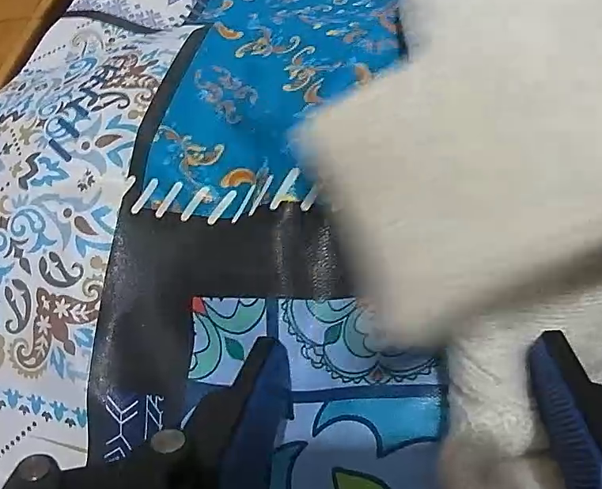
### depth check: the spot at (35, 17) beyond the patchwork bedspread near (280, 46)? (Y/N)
Y

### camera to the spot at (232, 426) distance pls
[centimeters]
about 9 cm

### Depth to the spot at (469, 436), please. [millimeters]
about 91 mm

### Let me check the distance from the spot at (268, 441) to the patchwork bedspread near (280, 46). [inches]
about 7 in

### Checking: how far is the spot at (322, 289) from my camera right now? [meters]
about 0.15 m

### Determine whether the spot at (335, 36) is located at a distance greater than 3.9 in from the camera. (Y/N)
Y

